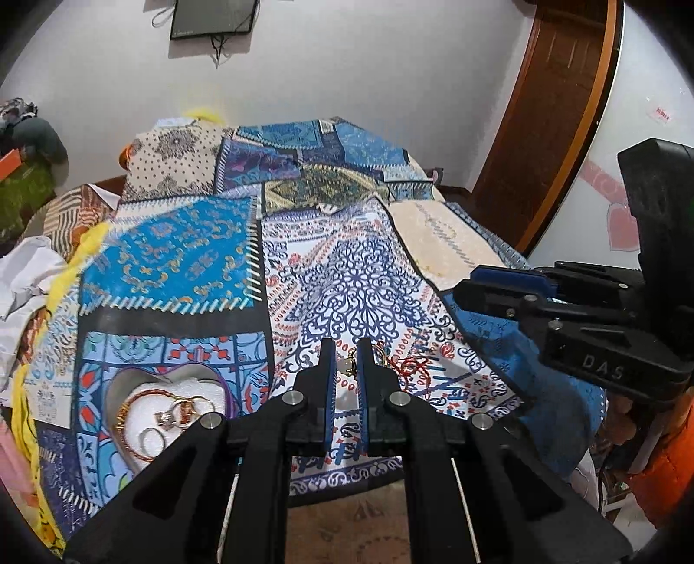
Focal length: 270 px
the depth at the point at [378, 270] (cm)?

24.2 cm

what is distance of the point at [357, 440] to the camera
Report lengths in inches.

5.2 in

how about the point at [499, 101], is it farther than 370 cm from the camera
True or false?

false

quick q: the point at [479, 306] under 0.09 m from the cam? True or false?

false

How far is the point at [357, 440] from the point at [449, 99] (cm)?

201.1 cm

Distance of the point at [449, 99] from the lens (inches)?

56.9 in

